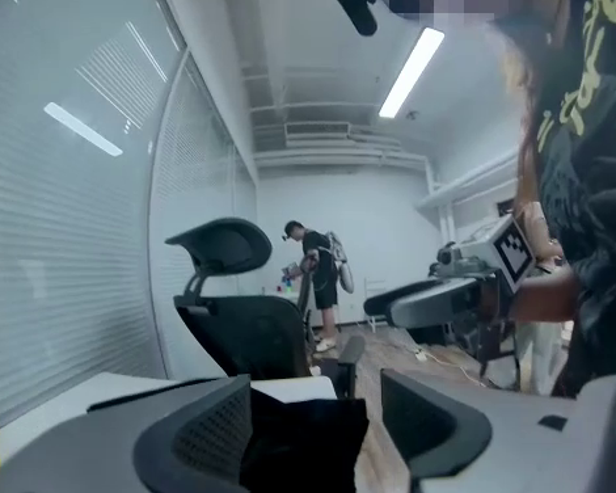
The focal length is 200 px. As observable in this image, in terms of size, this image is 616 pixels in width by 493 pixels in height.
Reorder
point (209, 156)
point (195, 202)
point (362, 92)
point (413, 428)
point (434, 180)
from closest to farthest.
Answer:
point (413, 428) < point (195, 202) < point (209, 156) < point (362, 92) < point (434, 180)

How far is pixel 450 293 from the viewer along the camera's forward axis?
154mm

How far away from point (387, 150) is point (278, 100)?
1763 mm

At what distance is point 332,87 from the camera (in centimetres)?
231.0

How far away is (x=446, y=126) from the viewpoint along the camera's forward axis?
2.598m

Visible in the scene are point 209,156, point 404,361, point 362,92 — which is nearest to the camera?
point 209,156

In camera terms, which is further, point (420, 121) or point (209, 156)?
point (420, 121)

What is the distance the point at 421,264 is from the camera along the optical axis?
307.3cm

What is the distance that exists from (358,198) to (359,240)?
0.694 meters

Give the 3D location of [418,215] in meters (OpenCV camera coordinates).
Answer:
(1.911, -0.570, 3.158)

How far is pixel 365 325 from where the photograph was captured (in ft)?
9.650

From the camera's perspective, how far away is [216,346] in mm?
612

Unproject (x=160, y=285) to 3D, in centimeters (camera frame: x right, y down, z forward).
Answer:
(-59.0, 14.0, 67.4)

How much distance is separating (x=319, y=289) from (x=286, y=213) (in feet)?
4.558

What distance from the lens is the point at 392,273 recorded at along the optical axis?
3049 mm

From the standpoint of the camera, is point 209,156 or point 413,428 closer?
point 413,428

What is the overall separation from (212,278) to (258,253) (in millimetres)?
914

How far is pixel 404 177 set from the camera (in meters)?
3.220

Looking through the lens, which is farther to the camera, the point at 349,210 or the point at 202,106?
the point at 349,210

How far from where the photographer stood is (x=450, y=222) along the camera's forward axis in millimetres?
2777

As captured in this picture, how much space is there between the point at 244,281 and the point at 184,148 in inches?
52.32

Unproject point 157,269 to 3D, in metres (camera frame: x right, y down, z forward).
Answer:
(-0.595, 0.077, 0.672)

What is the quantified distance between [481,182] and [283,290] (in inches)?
119.50
